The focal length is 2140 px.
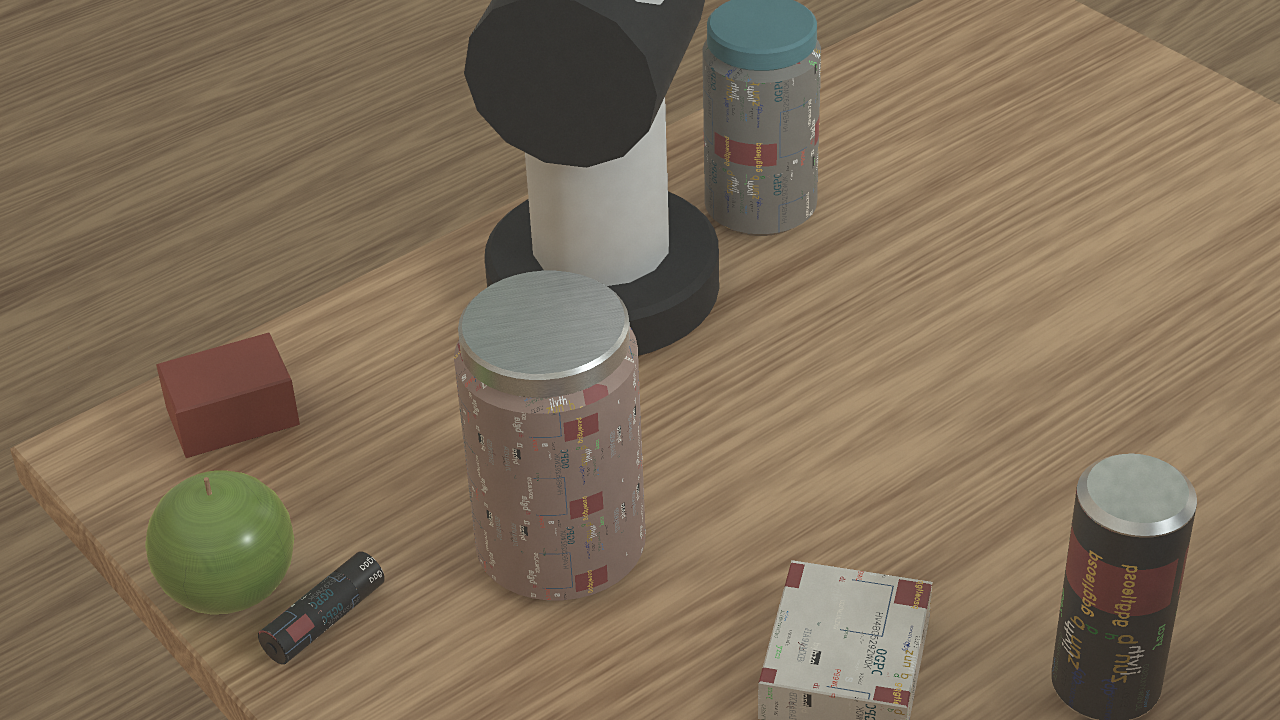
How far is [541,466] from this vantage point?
1034 mm

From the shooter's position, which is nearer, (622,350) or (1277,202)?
(622,350)

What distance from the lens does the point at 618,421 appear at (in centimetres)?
103.8

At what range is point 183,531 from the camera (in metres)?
1.061

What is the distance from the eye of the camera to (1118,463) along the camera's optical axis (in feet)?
3.194

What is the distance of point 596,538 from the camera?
1.074m

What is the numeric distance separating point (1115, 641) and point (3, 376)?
5.587 ft

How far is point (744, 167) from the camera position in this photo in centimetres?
129.5

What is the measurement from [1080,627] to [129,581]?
49.0 cm

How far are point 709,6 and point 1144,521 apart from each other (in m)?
2.102

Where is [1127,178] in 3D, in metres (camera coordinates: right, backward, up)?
(0.311, -1.368, 0.116)

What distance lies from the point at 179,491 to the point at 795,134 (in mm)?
434

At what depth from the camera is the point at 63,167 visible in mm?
2718

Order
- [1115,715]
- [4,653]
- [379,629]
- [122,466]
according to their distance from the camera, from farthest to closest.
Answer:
1. [4,653]
2. [122,466]
3. [379,629]
4. [1115,715]

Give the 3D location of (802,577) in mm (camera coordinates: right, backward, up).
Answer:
(81, -1072, -109)

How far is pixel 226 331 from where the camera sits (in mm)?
2457

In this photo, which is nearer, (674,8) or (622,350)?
(622,350)
